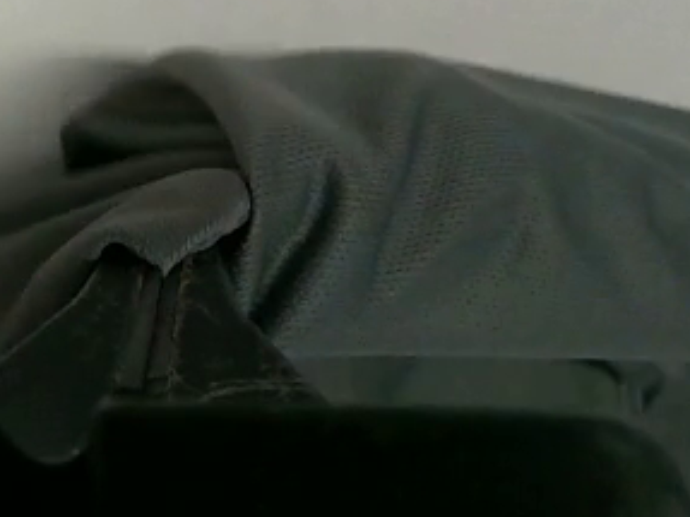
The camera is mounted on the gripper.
Query: Does the camera see the spot at pixel (400, 429) at a greater distance than the spot at pixel (679, 395)? Answer yes or no.
Result: no
Query: What margin of depth does the spot at pixel (659, 383) have over the spot at pixel (289, 131)?
Result: about 23.7 cm
Query: Which of these is closer to the viewer: the spot at pixel (198, 128) or the spot at pixel (633, 318)?
Result: the spot at pixel (198, 128)
Query: Can you tell how far the spot at pixel (159, 162) is from the camera?
Result: about 21.1 cm
Query: How far is it from the spot at pixel (198, 128) over to the spot at pixel (659, 383)?
Result: about 27.6 cm
